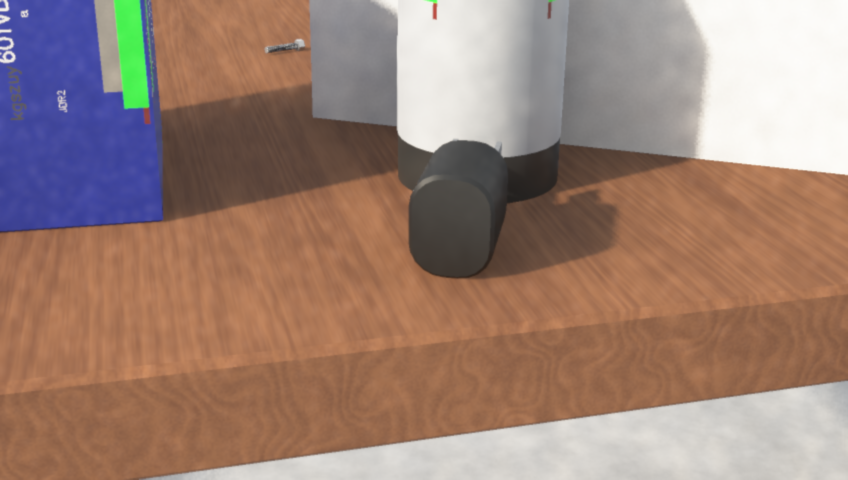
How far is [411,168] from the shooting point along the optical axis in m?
0.35

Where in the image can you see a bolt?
[284, 47]

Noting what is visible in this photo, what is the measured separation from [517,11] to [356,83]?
103 mm

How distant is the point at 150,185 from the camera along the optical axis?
32.1 cm

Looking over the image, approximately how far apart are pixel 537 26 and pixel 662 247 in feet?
0.24

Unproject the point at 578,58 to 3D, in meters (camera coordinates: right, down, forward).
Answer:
(0.052, -0.061, 0.381)

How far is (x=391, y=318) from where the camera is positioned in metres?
0.27

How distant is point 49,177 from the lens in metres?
0.31

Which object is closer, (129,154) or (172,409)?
(172,409)

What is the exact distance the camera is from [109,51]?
0.30 m

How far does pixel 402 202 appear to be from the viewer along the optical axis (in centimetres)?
34.3

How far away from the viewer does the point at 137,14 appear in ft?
0.99

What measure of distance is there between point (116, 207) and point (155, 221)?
12mm

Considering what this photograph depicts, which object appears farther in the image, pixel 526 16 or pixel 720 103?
pixel 720 103

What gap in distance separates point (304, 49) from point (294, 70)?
36 millimetres

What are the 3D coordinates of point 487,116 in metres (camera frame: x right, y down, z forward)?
(0.019, -0.036, 0.330)

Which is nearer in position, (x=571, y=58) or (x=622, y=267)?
(x=622, y=267)

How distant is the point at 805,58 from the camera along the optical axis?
1.180 feet
